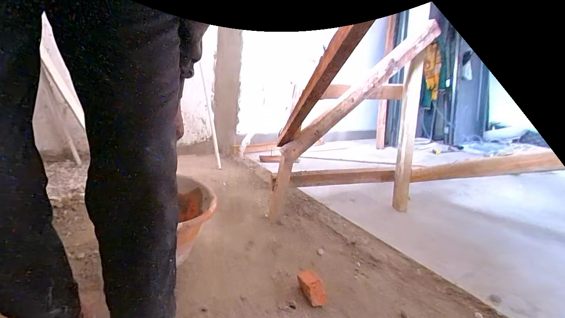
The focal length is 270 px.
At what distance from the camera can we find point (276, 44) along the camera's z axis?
8.343 ft

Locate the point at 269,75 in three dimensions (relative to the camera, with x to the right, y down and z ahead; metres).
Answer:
(-0.122, -0.796, 2.560)

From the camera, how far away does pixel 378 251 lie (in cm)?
92.9

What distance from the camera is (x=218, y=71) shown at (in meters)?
1.63

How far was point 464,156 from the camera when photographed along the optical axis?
7.939ft

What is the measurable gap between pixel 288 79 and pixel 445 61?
141.2cm

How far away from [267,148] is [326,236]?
893 mm

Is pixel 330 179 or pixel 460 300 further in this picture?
pixel 330 179

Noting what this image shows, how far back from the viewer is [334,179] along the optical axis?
121.4 cm

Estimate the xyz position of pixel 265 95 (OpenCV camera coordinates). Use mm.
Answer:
(-164, -607, 2556)

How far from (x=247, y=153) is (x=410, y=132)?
101.0cm

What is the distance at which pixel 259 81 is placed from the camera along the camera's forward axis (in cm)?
256.6

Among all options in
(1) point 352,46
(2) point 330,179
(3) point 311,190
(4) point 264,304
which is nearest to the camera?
(1) point 352,46

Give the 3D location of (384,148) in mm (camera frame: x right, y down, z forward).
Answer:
(839, -86, 2191)

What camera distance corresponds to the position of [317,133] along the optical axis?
0.91 meters

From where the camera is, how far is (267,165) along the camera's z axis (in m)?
1.63

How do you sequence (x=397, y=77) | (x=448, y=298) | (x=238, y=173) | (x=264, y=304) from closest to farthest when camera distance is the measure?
(x=264, y=304), (x=448, y=298), (x=397, y=77), (x=238, y=173)

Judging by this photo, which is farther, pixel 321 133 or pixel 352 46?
pixel 321 133

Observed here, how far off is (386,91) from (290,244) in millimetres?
674

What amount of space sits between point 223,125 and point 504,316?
4.856ft

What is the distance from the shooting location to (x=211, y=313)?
645 mm

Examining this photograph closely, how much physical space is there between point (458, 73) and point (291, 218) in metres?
2.16
